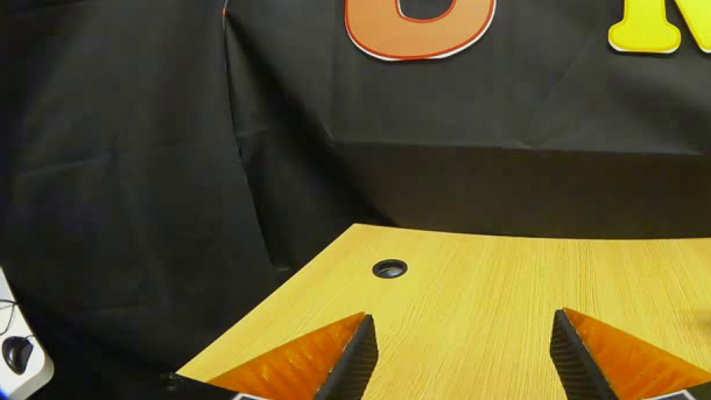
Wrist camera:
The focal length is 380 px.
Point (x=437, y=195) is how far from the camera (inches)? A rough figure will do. 22 inches
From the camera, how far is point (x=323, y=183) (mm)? 675 millimetres
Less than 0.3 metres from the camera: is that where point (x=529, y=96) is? no
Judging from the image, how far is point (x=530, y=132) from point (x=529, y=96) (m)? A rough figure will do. 0.06 metres
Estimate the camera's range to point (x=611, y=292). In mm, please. 339 millimetres
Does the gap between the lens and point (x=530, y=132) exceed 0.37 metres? yes
